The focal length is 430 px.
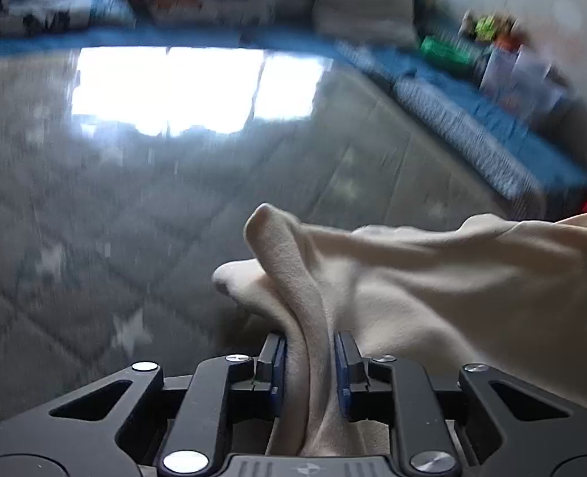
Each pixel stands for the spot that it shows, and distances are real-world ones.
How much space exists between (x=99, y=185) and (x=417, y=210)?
0.262 metres

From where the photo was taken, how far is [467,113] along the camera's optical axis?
1.519 meters

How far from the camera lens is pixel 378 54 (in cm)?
179.7

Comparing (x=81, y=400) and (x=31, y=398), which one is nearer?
(x=81, y=400)

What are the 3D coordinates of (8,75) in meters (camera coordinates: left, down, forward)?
(0.315, -0.178, 0.364)

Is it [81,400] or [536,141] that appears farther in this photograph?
[536,141]

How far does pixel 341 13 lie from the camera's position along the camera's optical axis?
189.9 centimetres

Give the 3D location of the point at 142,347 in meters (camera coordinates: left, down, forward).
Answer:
(0.078, 0.055, 0.203)

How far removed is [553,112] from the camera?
1.568 m

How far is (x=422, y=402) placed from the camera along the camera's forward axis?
3.18 inches

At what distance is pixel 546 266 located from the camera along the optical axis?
213mm

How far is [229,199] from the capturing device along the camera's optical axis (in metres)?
0.305

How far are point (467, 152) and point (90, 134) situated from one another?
135.3cm

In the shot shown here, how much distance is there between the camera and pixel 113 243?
0.809ft

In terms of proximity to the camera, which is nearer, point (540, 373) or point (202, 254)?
point (540, 373)

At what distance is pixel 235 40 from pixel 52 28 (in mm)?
707

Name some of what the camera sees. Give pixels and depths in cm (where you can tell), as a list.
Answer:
- cream garment (450, 288)
- grey quilted table (109, 190): 28.1 cm

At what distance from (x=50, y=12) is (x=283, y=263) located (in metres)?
1.552
